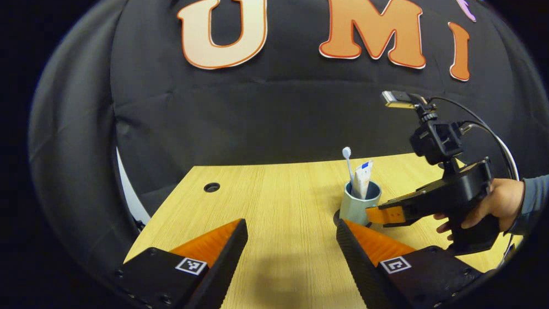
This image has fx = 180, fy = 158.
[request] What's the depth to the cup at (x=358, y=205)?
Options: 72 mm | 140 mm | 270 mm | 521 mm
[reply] 270 mm
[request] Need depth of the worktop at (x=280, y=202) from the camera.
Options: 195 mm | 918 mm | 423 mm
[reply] 423 mm
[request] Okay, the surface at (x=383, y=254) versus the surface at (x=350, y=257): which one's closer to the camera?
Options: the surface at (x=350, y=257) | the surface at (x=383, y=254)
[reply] the surface at (x=383, y=254)
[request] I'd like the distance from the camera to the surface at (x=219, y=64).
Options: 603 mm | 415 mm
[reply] 415 mm
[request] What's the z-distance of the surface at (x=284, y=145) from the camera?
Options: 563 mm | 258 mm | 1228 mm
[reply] 563 mm
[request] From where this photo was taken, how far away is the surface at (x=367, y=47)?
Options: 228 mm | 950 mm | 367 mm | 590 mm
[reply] 367 mm
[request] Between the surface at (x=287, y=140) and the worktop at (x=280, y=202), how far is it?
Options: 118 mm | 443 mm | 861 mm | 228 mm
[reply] 228 mm
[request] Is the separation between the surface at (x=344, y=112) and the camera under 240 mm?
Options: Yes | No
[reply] No
